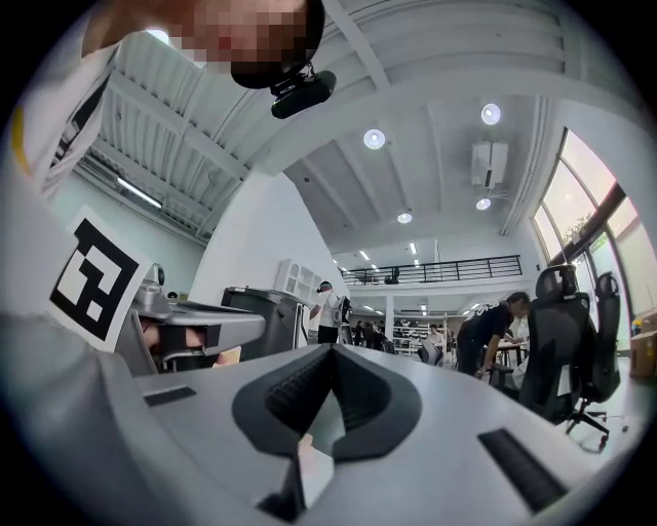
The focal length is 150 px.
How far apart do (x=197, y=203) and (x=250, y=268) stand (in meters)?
2.20

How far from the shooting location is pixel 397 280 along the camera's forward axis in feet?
20.78

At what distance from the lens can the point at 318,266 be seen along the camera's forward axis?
382.9 cm

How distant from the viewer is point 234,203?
4.183 feet

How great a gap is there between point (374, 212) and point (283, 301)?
6888 mm

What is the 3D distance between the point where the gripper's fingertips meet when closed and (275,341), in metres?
1.09

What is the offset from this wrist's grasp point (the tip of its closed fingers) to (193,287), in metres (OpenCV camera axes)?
(-1.076, 0.099, 0.864)

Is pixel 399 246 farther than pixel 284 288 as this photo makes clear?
Yes

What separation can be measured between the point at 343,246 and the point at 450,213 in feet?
17.66

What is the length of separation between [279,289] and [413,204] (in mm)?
6226

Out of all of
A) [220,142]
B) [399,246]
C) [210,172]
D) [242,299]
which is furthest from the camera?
[399,246]

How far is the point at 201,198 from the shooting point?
255.4cm

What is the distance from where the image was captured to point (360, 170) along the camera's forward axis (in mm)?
5107

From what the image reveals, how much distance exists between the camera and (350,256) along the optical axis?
354.20 inches

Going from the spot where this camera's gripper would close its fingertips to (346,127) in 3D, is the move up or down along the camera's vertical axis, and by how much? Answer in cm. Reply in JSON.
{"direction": "up", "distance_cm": 123.6}

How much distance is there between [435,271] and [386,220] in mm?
3299

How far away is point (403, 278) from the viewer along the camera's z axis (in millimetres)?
6368

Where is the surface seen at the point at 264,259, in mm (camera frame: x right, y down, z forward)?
(-1149, -139, 2496)

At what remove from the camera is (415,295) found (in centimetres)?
543.2

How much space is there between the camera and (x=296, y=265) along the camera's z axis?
2.82 meters

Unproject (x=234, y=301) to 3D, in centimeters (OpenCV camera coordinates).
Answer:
(-79.0, 27.3, 112.1)

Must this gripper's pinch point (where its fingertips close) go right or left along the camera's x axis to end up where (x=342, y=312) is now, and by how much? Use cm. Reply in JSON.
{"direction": "right", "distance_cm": 15.8}

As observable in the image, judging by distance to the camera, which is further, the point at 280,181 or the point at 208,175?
the point at 280,181

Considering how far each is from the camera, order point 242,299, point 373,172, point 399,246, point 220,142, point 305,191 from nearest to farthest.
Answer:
point 242,299 < point 220,142 < point 373,172 < point 305,191 < point 399,246

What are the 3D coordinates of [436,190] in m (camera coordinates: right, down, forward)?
(3.974, -2.941, 4.917)

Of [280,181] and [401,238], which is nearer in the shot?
[280,181]

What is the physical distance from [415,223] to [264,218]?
6.34 m
